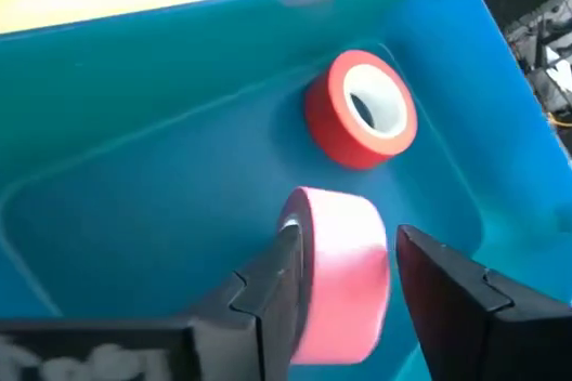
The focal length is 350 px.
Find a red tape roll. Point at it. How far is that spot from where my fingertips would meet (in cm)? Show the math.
Where the fingertips would meet: pixel (357, 245), depth ≈ 10.9 cm
Red tape roll: pixel (360, 142), depth ≈ 18.0 cm
Forward = object depth − fingertip depth = 18.0 − 10.9 = 7.1 cm
Right of the fingertips ≈ 0.8 cm
Down from the fingertips ≈ -4.1 cm
Straight-line distance = √(forward² + right² + down²) = √(7.1² + 0.8² + (-4.1)²) = 8.2 cm
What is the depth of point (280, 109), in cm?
18.7
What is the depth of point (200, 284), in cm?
14.0
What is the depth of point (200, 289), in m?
0.140
